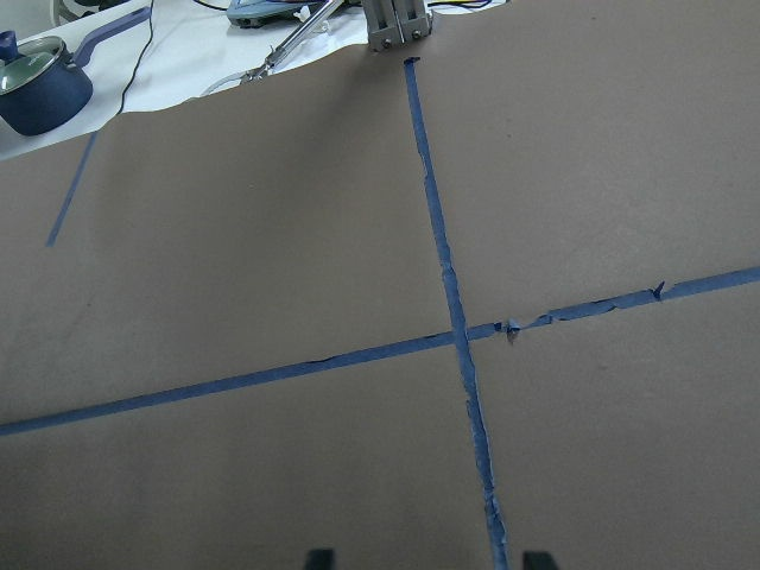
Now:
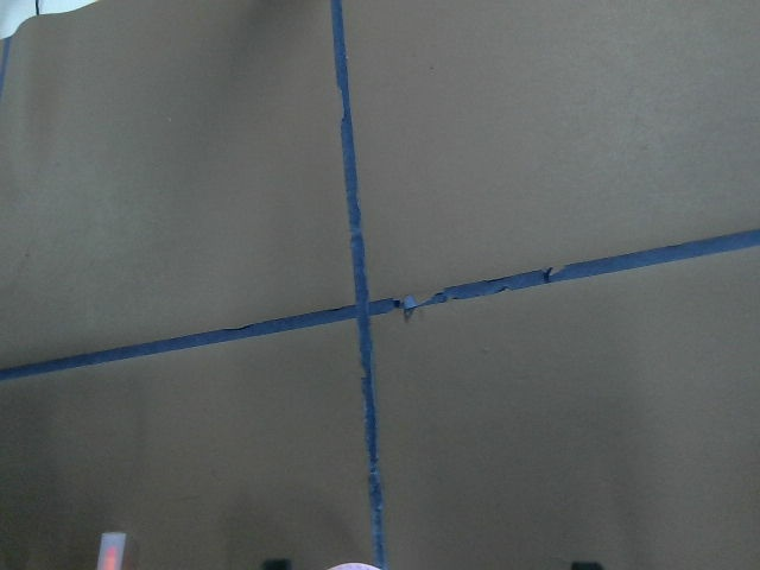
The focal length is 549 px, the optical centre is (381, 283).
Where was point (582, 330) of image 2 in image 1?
[707, 341]
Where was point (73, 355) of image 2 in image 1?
[127, 398]
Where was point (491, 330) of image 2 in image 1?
[606, 347]
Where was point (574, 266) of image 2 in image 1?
[684, 284]
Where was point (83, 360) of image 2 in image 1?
[139, 402]
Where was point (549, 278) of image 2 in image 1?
[660, 296]
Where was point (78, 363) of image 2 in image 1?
[133, 406]
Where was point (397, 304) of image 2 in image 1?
[498, 328]
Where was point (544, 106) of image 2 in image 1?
[624, 158]
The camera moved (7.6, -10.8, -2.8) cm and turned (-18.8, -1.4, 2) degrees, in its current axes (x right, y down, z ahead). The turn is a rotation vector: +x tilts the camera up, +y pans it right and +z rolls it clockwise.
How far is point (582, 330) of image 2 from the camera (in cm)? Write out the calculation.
In image 1: (707, 341)
Lens distortion: small
With the camera's turn undone = (707, 341) rotated by (18.8, 1.4, -2) degrees = (732, 146)
Shift in y = 146 − 330 = -184 px
Pixels from centre = 146 − 283 = -137 px
Depth = (focal length × move down − pixels from centre × move ahead) ÷ shift = (549 × (-10.8) − (-137) × (-2.8)) ÷ (-184) = (-5929.2 − 383.6) ÷ (-184) = -6312.8 ÷ (-184) = 34.3 cm
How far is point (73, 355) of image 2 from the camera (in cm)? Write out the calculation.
In image 1: (127, 398)
Lens distortion: small
With the camera's turn undone = (127, 398) rotated by (18.8, 1.4, -2) degrees = (148, 224)
Shift in y = 224 − 355 = -131 px
Pixels from centre = 224 − 283 = -59 px
Depth = (focal length × move down − pixels from centre × move ahead) ÷ shift = (549 × (-10.8) − (-59) × (-2.8)) ÷ (-131) = (-5929.2 − 165.2) ÷ (-131) = -6094.4 ÷ (-131) = 46.5 cm
